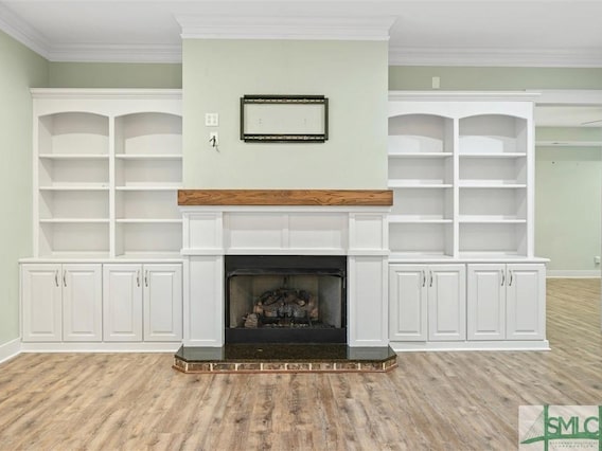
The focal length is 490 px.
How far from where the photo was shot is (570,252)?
932 cm

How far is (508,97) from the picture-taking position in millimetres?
4587

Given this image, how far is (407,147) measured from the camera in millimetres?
4810

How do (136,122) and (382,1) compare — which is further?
(136,122)

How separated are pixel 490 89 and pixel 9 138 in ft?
14.6

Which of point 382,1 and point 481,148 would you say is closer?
point 382,1

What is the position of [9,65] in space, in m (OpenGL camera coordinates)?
(-2.47, 1.36, -4.07)

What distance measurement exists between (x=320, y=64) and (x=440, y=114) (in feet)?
4.04

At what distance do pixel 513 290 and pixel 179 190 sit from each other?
3104 millimetres

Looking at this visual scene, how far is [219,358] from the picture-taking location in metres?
3.79

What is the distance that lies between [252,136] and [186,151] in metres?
0.59

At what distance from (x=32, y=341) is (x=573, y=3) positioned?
527 centimetres

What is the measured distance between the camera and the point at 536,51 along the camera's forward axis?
15.9 feet

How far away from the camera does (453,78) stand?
4865 mm

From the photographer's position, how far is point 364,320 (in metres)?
4.16

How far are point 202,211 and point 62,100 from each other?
5.74 feet

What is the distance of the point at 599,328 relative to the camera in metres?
5.32

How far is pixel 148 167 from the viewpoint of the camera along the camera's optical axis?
15.6ft

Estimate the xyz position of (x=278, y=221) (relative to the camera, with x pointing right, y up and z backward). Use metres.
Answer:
(-0.20, 0.03, -4.18)

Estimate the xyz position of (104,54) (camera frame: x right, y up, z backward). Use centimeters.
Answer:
(-190, 166, -469)
